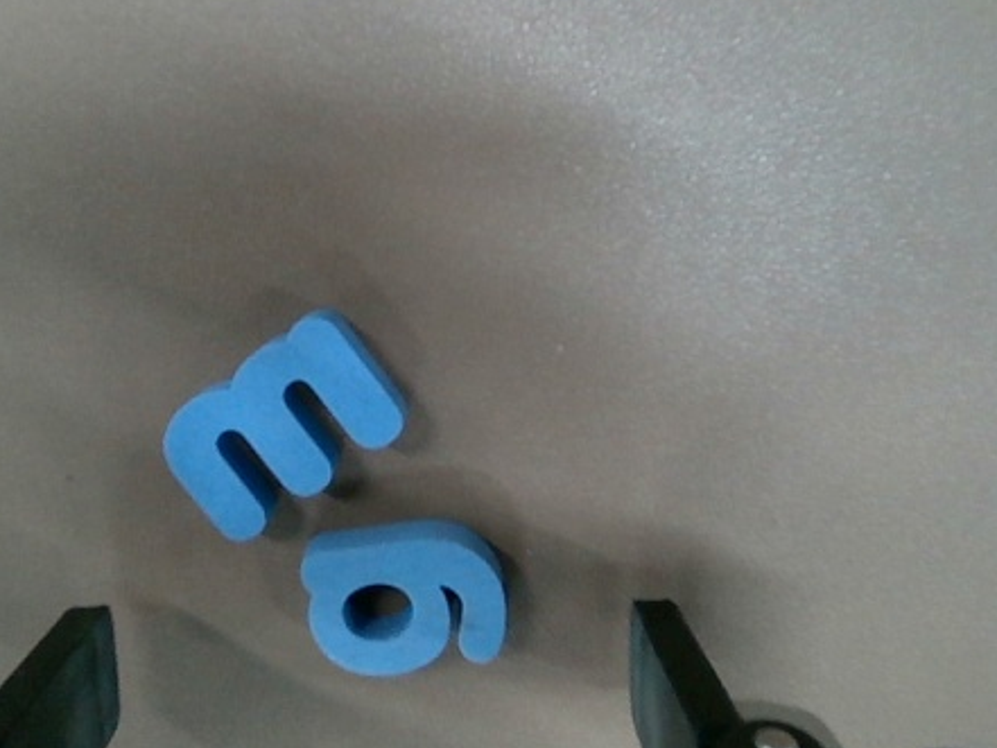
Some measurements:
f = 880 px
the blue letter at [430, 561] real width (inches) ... 1.3
